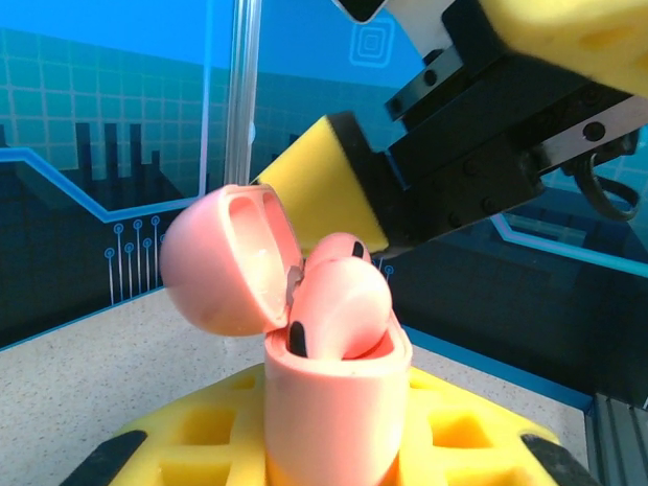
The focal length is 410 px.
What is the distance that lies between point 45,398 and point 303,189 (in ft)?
1.643

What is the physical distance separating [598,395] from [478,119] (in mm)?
664

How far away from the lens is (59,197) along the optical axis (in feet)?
1.905

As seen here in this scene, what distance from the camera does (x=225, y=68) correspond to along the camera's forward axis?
0.780m

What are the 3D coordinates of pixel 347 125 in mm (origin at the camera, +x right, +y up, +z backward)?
(9, 47, -162)

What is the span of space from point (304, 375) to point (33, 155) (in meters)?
0.637

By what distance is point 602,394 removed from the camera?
61.9 centimetres

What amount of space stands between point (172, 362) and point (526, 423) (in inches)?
22.70

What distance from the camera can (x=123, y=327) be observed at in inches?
24.69

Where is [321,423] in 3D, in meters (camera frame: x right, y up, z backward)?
(0.000, -0.022, -0.050)

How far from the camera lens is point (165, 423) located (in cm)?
6.2

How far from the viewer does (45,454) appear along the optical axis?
40.7 cm

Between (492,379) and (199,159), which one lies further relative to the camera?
(199,159)

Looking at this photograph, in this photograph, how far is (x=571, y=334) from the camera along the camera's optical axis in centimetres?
62.3

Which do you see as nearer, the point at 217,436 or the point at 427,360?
the point at 217,436

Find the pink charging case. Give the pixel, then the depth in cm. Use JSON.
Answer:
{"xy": [331, 397], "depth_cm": 4.9}

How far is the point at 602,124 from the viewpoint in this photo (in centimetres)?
12.1

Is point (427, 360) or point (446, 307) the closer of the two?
point (427, 360)
